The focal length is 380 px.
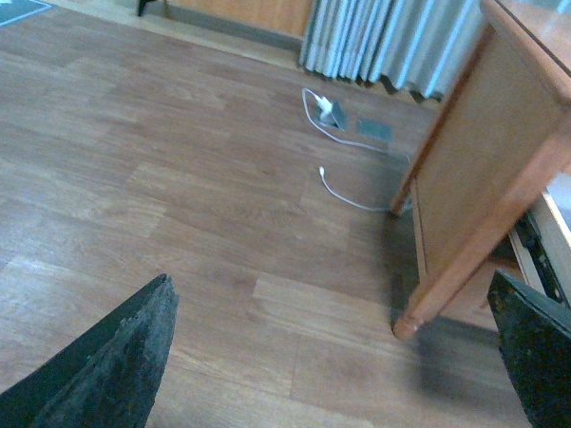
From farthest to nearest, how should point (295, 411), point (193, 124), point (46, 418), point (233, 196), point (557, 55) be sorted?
point (193, 124) > point (233, 196) > point (295, 411) > point (557, 55) > point (46, 418)

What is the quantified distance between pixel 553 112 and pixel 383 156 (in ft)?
2.74

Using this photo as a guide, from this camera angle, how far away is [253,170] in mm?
1029

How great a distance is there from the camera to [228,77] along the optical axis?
1.41 metres

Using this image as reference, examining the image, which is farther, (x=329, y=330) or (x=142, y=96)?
(x=142, y=96)

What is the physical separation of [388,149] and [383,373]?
0.79 m

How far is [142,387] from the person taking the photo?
0.281ft

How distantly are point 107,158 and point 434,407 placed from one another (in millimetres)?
903

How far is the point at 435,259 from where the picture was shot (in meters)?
0.63

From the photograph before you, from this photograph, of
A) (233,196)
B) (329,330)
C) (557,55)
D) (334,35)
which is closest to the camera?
(557,55)

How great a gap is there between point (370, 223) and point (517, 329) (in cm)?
89.0

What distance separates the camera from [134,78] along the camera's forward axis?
1266mm

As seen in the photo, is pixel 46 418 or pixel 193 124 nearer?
pixel 46 418

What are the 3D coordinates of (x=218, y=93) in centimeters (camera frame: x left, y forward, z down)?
(23.1, 130.2, -41.4)

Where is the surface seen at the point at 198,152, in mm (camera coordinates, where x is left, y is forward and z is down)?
(239, 1042, -169)

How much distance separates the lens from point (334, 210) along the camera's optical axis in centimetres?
97.3

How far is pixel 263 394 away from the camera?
23.63 inches

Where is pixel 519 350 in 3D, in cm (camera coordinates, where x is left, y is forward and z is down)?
(-5.4, 8.5, 3.1)

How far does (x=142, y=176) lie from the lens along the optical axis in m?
0.93

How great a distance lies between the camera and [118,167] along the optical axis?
36.93 inches

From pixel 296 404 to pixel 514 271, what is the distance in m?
0.38

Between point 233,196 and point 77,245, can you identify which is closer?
point 77,245

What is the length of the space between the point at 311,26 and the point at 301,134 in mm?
531
